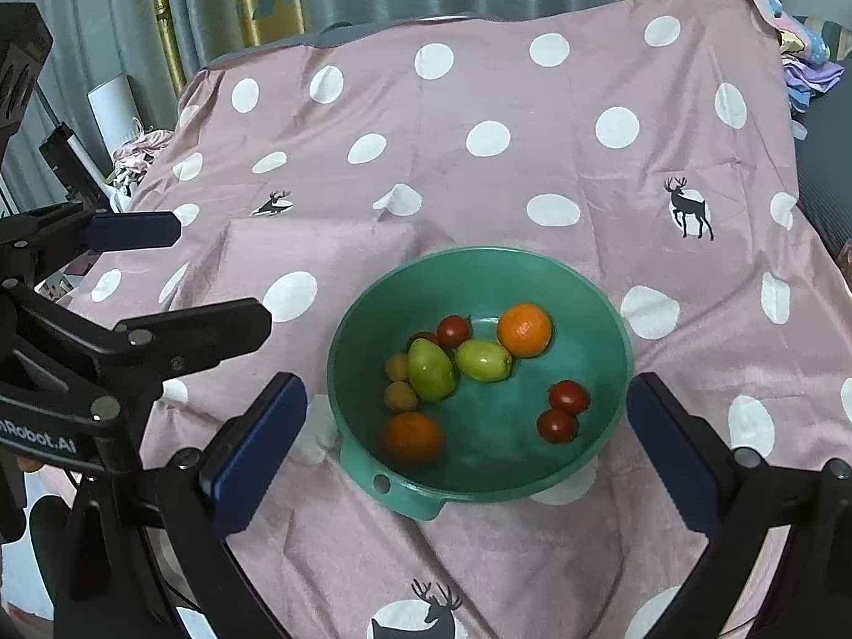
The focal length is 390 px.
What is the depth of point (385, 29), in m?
0.596
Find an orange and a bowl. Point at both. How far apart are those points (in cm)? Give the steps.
Orange: pixel (524, 328), depth: about 30.5 cm
Bowl: pixel (369, 315), depth: about 29.2 cm
Gap across the image: about 12.3 cm
Depth gap = 30.5 - 29.2 = 1.3 cm
Straight-line distance = sqrt(gap across the image^2 + depth gap^2) = sqrt(12.3^2 + 1.3^2) = 12.4 cm
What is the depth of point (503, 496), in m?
0.171
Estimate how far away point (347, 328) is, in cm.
26.7
